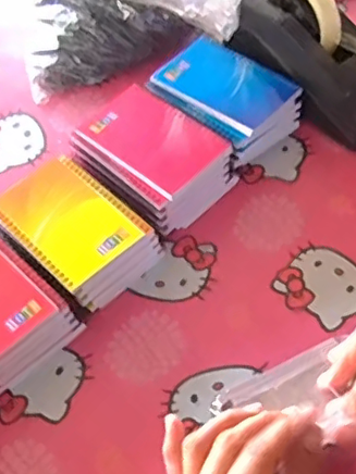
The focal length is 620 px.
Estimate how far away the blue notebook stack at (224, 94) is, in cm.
64.1
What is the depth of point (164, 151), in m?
0.58
